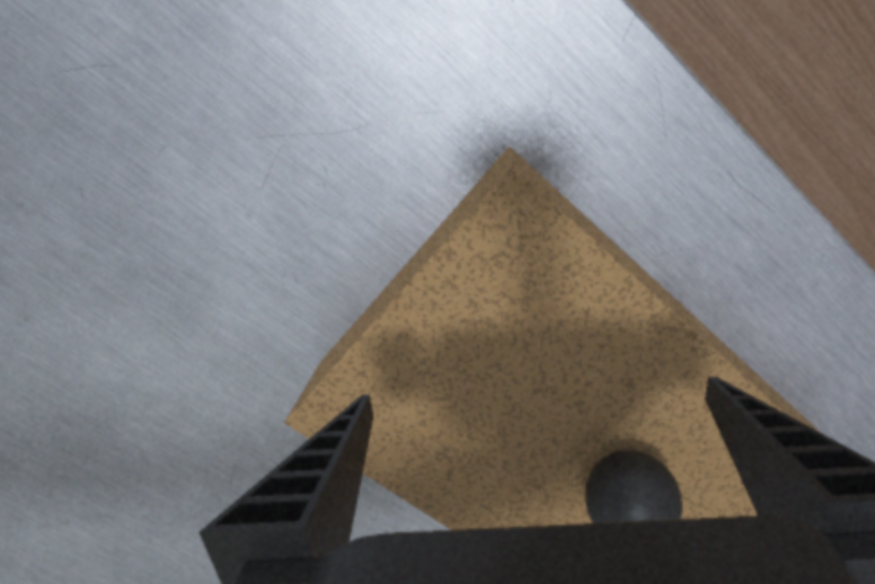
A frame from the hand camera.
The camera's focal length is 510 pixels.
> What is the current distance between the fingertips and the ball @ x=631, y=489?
Around 87 millimetres to the ball @ x=631, y=489.
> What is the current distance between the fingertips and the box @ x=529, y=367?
Around 73 millimetres to the box @ x=529, y=367.
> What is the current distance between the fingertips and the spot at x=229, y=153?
Around 186 millimetres to the spot at x=229, y=153.
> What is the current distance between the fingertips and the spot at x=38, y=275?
Around 272 millimetres to the spot at x=38, y=275.
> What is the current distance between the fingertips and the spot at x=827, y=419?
Around 233 millimetres to the spot at x=827, y=419.
